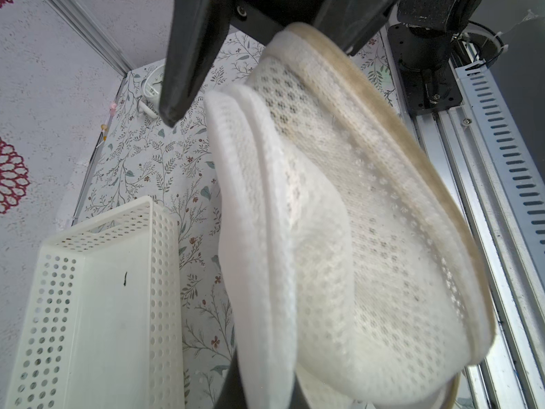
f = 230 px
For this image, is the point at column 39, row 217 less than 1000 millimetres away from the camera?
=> yep
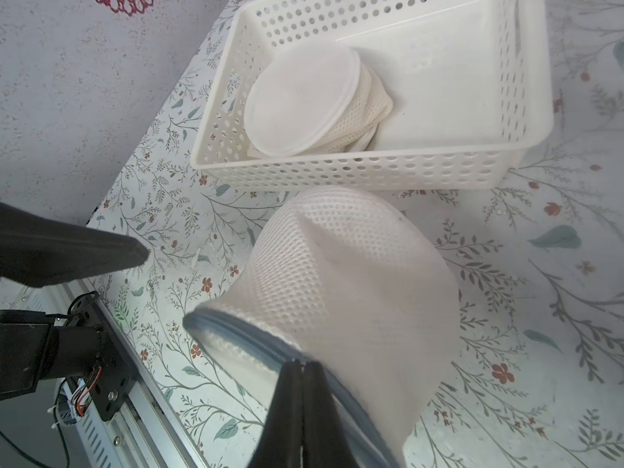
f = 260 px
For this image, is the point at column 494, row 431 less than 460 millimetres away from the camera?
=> yep
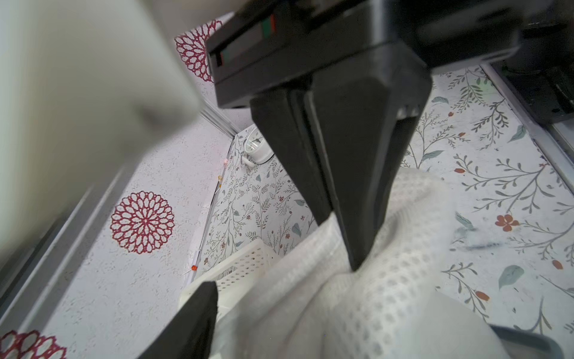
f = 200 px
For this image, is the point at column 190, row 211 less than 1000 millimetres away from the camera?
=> yep
